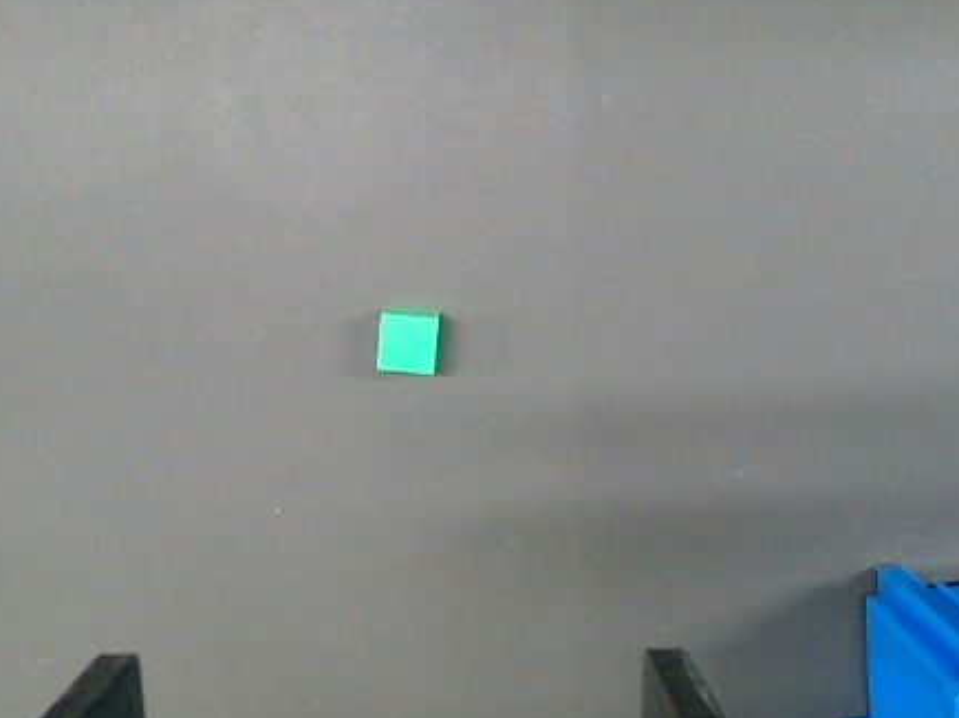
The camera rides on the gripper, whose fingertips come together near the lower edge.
**Self-check: in my camera frame, up or down to aim at the green cube at x=411, y=333?**
up

**How far in the gripper's pointing direction does the green cube at x=411, y=333 lie beyond the fingertips (m)? Round it.**
0.37 m

